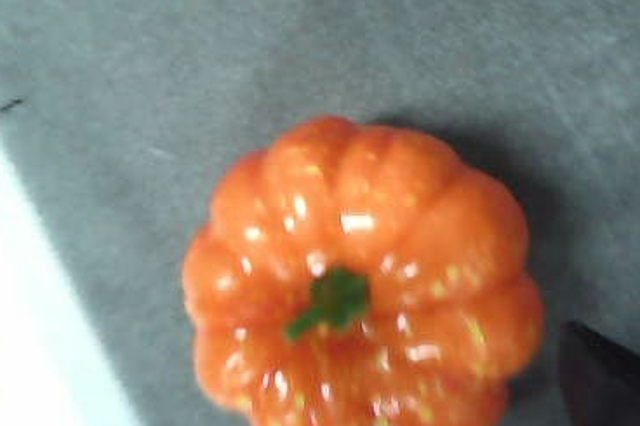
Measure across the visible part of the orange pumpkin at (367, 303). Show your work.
Physical size ≈ 7.4 cm
Edges: (207, 223), (511, 375)
Size in the image = √((511 - 207)² + (375 - 223)²) = 340 px
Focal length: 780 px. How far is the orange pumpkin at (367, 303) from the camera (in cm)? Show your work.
Depth = focal length × physical size / size in the image = 780 × 7.4 / 340 = 17.0 cm
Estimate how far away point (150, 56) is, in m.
0.230
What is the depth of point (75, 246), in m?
0.236
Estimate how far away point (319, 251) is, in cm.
16.7
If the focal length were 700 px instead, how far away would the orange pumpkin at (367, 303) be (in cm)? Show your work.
Depth = focal length × physical size / size in the image = 700 × 7.4 / 340 = 15.2 cm
